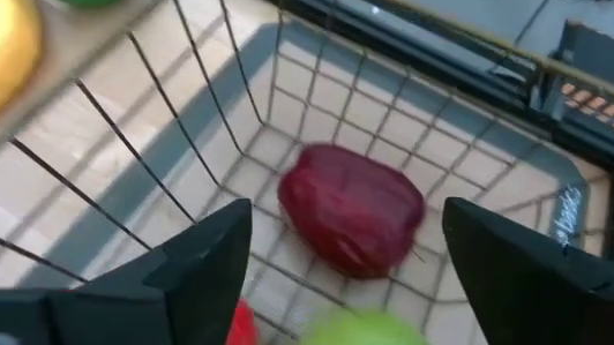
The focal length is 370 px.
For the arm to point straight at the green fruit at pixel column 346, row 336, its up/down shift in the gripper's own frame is 0.080m down.
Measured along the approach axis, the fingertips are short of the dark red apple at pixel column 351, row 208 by 0.069m.
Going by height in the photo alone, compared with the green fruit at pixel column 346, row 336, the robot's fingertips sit higher.
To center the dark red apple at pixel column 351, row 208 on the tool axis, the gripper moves 0.010m to the right and 0.038m down.
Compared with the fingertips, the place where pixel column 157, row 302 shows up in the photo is lower.
